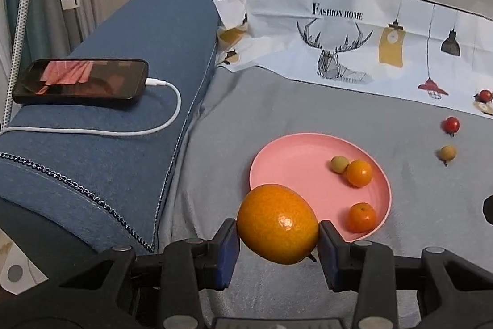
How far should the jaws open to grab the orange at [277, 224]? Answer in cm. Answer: It measures about 4 cm.
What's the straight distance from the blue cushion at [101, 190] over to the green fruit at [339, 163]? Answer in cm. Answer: Just about 33 cm.
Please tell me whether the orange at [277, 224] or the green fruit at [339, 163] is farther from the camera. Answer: That's the green fruit.
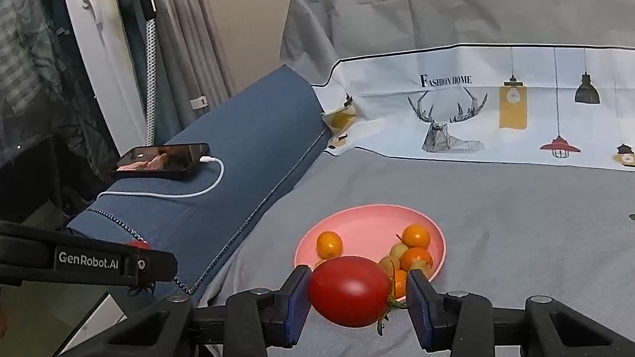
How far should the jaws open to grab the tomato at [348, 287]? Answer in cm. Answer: It measures about 3 cm.
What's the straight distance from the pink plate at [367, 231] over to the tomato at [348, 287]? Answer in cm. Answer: Just about 42 cm.
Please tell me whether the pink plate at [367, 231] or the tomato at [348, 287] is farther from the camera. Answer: That's the pink plate.
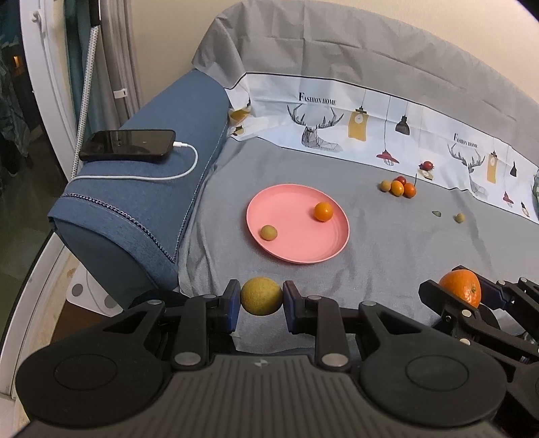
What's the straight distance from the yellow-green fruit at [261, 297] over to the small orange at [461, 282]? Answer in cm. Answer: Just about 14 cm.
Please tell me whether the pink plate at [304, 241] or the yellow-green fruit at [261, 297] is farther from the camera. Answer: That's the pink plate.
